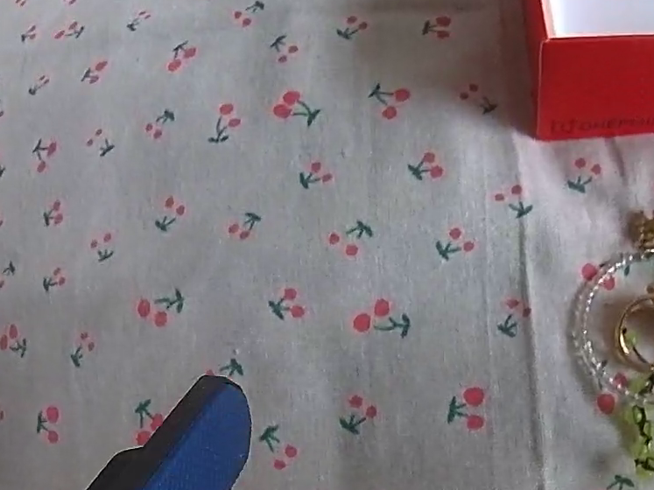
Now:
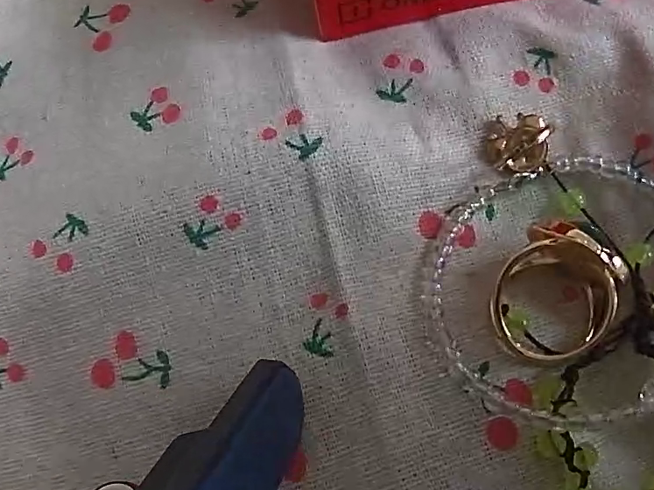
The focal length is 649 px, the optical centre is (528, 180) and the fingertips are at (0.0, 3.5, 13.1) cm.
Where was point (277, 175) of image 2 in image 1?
[501, 224]
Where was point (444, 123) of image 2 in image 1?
[607, 210]
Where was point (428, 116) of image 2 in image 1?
[598, 204]
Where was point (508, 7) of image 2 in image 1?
out of view
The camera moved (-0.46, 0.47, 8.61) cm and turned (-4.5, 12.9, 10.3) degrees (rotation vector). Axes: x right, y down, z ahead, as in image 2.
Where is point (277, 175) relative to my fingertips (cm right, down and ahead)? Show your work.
Same point in image 1: (501, 224)
Lens distortion: too large to triangulate
Depth by eye ≈ 13.1 cm
Right of the camera ≈ -5.3 cm
Down from the camera ≈ -0.1 cm
Offset = (right, down, depth) - fingertips = (-5.3, -0.1, 13.1) - (0.0, 3.5, 13.1) = (-5.3, -3.6, 0.0) cm
Between the fingers? no
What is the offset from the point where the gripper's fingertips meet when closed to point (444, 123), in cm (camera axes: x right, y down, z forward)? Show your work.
Same point in image 1: (607, 210)
Lens distortion: small
With the camera's turn undone = (607, 210) rotated by (4.5, -12.9, -10.3) degrees = (460, 158)
Disparity in y = 158 - 123 = 35 px
Pixels from centre = 158 - 180 = -22 px
Depth = (focal length * move down - pixels from centre * move ahead) / disparity = (649 * 0.47 - (-22) * 8.61) / 35 = (305.03 - (-189.42)) / 35 = 494.45 / 35 = 14.1 cm
Right of the camera = (x - centre x) * depth / focal length = (444 - 528) * 14.1 / 649 = -1.8 cm
Down from the camera = (y - centre y) * depth / focal length = (123 - 180) * 14.1 / 649 = -1.2 cm
Offset = (right, down, depth) - fingertips = (-1.8, -1.2, 14.1) - (0.0, 3.5, 13.1) = (-1.8, -4.7, 1.0) cm
Between the fingers? no
